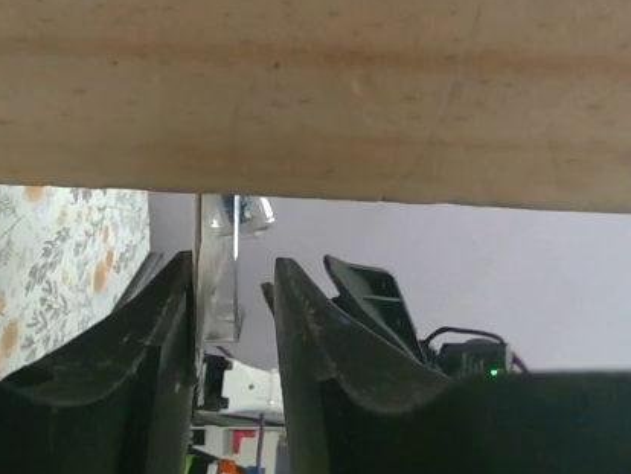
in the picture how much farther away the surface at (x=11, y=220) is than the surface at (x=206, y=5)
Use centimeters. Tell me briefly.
39cm behind.

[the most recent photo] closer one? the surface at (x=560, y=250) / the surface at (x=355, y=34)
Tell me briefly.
The surface at (x=355, y=34) is closest.

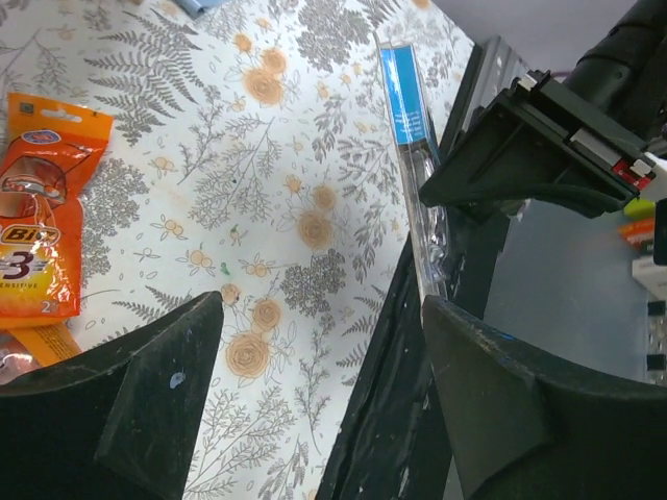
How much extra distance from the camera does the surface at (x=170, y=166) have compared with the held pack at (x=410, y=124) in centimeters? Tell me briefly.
By about 11cm.

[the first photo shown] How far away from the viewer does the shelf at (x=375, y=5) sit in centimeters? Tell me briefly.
Depth: 8cm.

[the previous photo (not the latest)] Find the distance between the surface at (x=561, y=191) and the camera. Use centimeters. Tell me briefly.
Around 9cm.

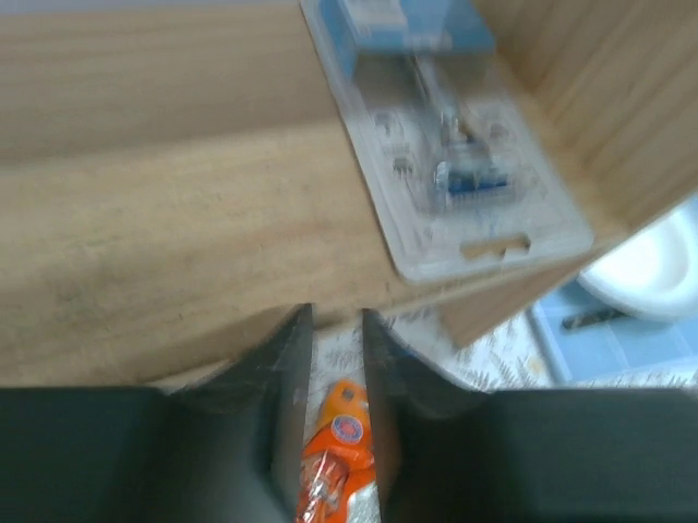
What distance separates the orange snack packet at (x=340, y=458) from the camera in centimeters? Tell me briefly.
Somewhere near 31cm.

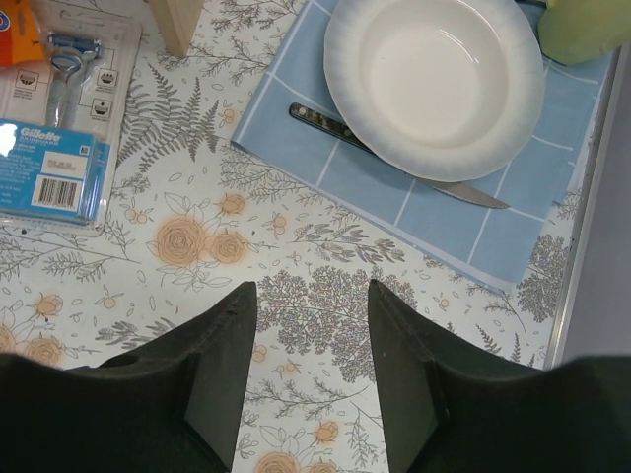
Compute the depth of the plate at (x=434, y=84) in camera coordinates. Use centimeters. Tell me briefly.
37cm from the camera.

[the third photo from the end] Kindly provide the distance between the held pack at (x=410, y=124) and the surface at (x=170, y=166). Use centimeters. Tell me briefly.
approx 23cm

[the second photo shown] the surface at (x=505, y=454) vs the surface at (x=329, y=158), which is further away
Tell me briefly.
The surface at (x=329, y=158) sits farther back.

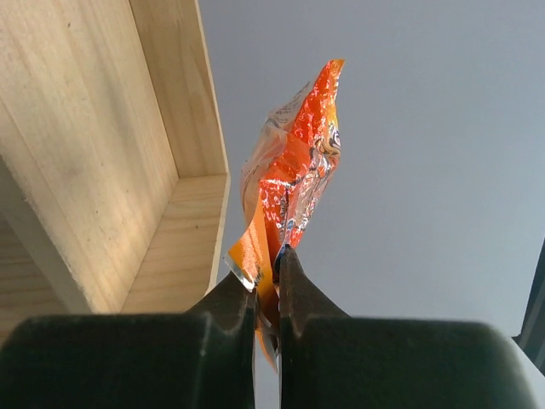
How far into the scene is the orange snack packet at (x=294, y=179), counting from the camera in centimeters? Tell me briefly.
Looks like 12cm.

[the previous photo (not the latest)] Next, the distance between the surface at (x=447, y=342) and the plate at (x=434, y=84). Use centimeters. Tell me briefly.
~35cm

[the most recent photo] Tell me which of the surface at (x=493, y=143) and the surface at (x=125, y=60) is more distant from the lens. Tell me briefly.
Probably the surface at (x=493, y=143).

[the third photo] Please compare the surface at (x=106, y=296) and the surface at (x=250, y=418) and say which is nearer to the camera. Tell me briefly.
The surface at (x=250, y=418) is closer.

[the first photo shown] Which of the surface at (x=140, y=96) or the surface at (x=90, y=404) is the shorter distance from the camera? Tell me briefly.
The surface at (x=90, y=404), it seems.

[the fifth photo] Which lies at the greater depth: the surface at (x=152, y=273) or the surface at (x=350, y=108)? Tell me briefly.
Probably the surface at (x=350, y=108).

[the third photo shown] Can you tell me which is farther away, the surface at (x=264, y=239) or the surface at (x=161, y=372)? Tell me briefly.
I'd go with the surface at (x=264, y=239).

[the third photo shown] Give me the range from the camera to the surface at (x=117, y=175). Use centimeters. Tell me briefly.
It's roughly 18cm from the lens.

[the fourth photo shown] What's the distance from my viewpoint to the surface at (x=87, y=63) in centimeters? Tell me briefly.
34cm or so.

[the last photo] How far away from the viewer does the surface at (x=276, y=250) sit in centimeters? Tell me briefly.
I'd estimate 12cm.

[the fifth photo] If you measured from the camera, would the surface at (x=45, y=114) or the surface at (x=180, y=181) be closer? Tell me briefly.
The surface at (x=45, y=114), I think.

